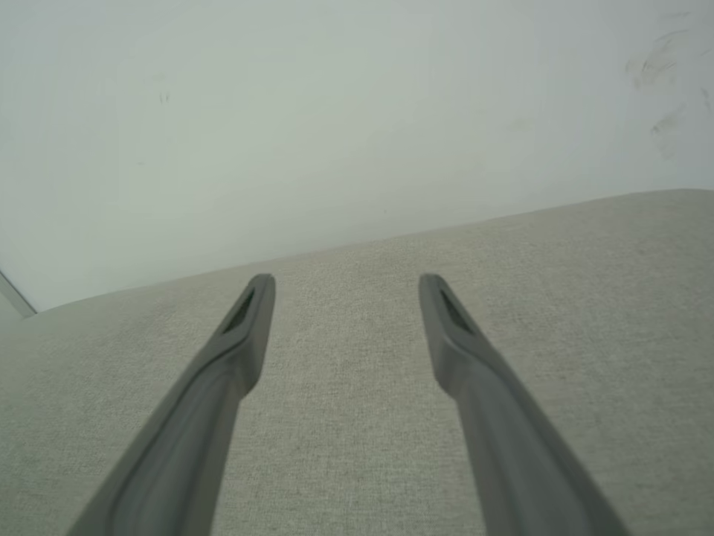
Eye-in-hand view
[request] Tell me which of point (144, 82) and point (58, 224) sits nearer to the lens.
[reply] point (144, 82)
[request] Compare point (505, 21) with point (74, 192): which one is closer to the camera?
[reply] point (505, 21)
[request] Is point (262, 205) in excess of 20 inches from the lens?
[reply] yes
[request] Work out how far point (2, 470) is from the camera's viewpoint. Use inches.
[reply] about 11.5 inches
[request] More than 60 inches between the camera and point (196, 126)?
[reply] no
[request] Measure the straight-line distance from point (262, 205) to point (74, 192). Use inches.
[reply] about 15.7 inches
